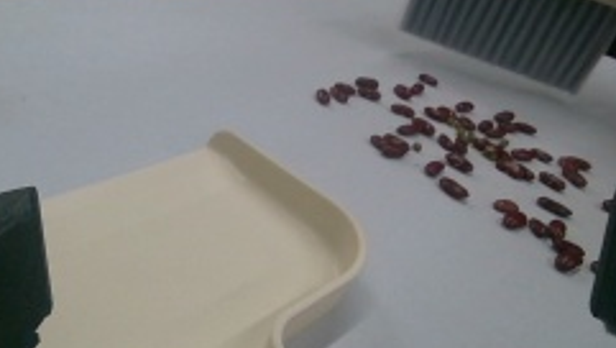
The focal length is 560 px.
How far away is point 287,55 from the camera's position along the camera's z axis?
1.317 ft

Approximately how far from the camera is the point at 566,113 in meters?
0.439

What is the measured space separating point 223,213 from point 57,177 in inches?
2.74

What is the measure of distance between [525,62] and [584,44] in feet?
0.134

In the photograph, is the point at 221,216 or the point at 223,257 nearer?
the point at 223,257

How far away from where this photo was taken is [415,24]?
0.443 meters

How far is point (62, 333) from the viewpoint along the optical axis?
15.8cm

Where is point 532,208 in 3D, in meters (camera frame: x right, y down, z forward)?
(0.117, 0.018, 0.300)

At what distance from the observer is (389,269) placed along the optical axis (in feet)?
0.739

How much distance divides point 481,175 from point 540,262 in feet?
0.233

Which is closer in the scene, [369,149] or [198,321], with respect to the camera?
[198,321]

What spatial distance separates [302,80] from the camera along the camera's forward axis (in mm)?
366

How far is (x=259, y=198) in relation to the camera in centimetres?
23.9

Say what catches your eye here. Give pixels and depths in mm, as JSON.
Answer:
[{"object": "dustpan", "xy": [192, 275], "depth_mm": 193}]

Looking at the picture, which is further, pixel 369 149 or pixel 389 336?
pixel 369 149

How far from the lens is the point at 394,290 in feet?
0.709

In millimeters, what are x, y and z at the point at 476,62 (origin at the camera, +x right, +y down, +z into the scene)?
(144, -96, 498)

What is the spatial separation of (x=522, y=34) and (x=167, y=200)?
324mm
